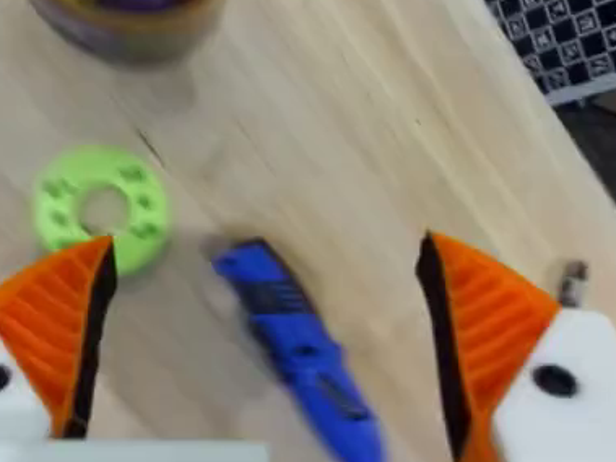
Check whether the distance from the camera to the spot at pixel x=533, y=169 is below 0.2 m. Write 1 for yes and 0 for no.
0
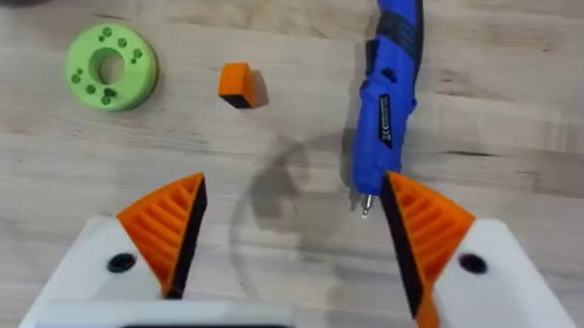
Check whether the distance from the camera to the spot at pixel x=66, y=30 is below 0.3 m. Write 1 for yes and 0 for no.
0
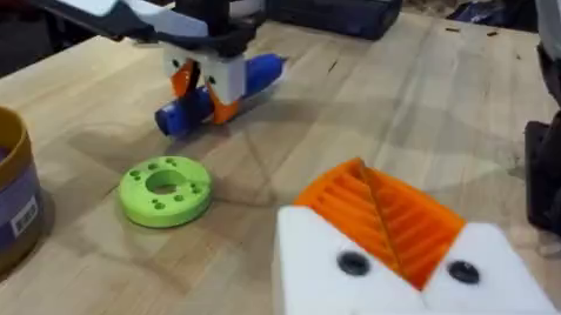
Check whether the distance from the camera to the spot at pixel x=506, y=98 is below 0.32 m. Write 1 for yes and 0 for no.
0
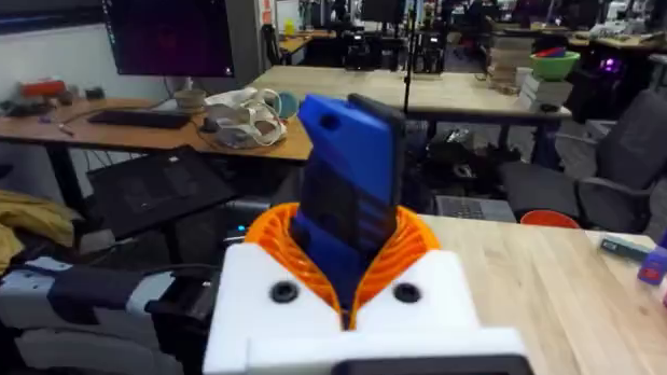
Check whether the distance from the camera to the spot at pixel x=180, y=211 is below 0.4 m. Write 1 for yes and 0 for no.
0
